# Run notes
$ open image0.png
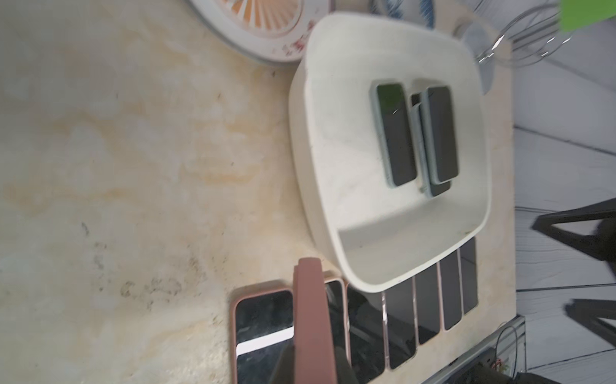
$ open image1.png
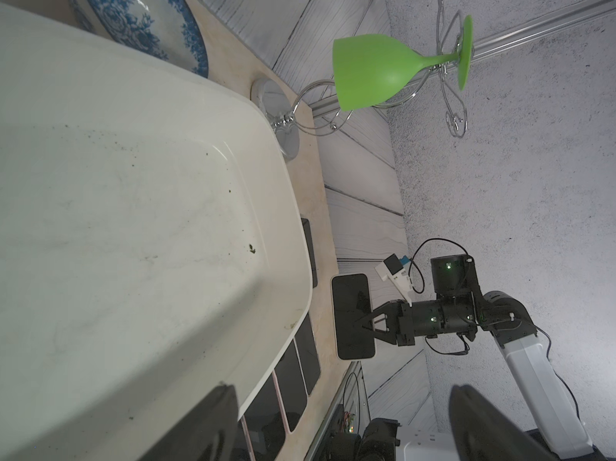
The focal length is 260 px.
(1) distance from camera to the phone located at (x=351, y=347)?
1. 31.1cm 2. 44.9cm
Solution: 2. 44.9cm
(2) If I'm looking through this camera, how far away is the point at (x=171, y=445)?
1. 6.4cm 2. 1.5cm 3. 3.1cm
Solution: 1. 6.4cm
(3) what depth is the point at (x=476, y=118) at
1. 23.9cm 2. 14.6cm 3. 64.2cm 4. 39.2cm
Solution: 3. 64.2cm
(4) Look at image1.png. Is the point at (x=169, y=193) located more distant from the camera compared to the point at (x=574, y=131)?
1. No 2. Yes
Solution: 1. No
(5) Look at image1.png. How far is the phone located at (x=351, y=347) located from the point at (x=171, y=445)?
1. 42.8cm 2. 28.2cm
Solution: 1. 42.8cm
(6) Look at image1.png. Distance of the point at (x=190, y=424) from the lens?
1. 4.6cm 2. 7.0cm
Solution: 2. 7.0cm
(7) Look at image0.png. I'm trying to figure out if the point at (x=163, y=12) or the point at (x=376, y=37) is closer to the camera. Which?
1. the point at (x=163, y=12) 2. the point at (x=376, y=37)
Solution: 1. the point at (x=163, y=12)
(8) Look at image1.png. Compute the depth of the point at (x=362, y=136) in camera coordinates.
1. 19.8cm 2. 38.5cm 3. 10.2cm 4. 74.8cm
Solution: 4. 74.8cm
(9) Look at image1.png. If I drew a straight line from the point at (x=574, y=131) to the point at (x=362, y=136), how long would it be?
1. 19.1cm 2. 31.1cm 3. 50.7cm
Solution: 3. 50.7cm
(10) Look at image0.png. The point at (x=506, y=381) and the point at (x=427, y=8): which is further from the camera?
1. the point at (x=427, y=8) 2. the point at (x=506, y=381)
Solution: 2. the point at (x=506, y=381)
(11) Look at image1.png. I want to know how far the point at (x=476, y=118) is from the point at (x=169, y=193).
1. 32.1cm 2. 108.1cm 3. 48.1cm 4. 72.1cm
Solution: 4. 72.1cm
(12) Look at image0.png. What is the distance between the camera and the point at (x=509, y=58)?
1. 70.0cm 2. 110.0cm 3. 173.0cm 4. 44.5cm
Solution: 1. 70.0cm
